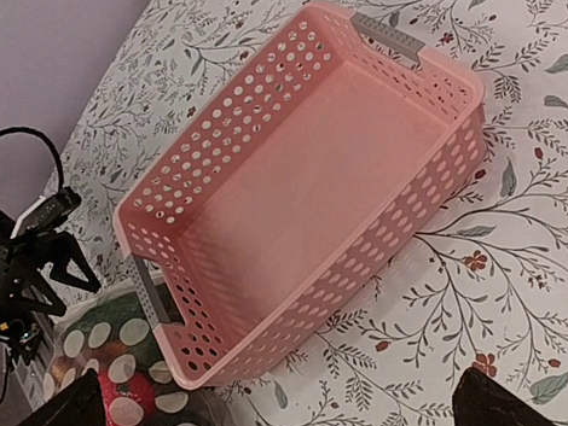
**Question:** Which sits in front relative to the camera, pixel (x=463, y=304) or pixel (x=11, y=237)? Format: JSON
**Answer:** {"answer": "pixel (x=463, y=304)"}

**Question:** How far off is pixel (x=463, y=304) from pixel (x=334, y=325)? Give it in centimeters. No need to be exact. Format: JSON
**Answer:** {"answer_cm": 10}

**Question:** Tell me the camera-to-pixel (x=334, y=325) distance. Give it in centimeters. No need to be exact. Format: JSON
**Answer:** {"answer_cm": 32}

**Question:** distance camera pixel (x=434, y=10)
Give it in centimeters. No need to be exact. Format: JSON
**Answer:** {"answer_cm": 37}

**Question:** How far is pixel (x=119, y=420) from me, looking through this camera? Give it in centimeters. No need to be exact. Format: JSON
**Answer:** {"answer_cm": 30}

